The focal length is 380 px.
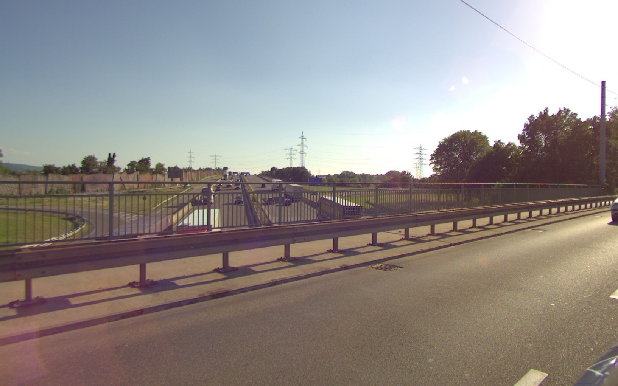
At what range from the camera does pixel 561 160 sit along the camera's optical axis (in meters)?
43.9

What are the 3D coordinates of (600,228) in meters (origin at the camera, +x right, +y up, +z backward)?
(9.62, -1.12, -12.73)

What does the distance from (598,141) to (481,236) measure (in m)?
52.2

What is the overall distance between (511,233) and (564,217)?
5896 millimetres

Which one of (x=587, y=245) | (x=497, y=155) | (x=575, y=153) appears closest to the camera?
(x=587, y=245)

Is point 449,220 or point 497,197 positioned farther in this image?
point 497,197

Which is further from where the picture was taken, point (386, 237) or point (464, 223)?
point (464, 223)

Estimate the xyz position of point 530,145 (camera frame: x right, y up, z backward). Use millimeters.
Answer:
(29040, 5969, -49823)

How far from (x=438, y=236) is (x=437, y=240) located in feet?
2.03

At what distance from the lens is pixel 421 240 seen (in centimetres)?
946

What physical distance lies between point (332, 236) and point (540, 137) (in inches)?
1932

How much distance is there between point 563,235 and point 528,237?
1326mm

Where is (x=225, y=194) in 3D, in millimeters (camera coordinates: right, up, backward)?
(-2201, -39, -9928)

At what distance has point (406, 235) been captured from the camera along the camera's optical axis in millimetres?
9937

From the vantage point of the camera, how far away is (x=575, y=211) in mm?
18654

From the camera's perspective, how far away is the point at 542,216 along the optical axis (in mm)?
16042

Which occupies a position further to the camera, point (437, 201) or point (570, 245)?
point (437, 201)

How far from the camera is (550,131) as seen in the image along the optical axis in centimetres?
4694

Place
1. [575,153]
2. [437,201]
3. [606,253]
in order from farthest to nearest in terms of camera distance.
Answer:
[575,153], [437,201], [606,253]

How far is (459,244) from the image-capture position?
31.4ft

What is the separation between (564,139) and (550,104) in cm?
490

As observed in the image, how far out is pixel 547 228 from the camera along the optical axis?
12.9m

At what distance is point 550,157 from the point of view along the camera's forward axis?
44162mm
